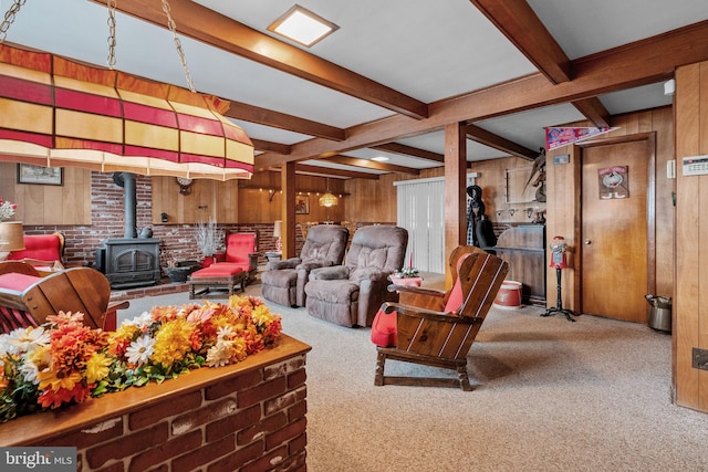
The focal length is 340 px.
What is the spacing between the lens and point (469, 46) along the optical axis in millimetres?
2428

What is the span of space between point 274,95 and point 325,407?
2.82 m

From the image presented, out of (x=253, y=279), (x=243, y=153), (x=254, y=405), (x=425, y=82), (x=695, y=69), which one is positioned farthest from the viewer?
(x=253, y=279)

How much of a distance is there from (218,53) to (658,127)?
441 cm

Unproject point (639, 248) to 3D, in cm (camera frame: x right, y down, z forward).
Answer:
(325, 14, 388)

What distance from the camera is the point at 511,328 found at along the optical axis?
370 centimetres

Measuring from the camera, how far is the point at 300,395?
4.17 feet

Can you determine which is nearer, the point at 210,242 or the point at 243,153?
the point at 243,153

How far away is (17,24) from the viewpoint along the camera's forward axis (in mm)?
2152

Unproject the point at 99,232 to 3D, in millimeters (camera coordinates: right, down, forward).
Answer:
(-4271, -56, 5719)

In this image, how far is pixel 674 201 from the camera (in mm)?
2213

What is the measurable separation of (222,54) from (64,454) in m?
2.55

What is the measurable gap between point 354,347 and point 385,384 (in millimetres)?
778

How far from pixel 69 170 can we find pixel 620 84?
23.3ft

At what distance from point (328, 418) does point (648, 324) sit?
142 inches

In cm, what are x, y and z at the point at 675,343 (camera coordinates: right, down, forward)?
(208, 69, 221)

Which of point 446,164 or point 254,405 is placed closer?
point 254,405

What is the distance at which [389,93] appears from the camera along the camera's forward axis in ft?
10.5

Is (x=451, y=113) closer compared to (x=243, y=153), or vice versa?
(x=243, y=153)

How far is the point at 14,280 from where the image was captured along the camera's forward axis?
147 centimetres

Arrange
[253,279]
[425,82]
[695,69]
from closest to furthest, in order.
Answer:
[695,69]
[425,82]
[253,279]

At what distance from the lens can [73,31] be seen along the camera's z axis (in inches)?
87.7

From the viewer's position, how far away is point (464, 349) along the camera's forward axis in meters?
2.42
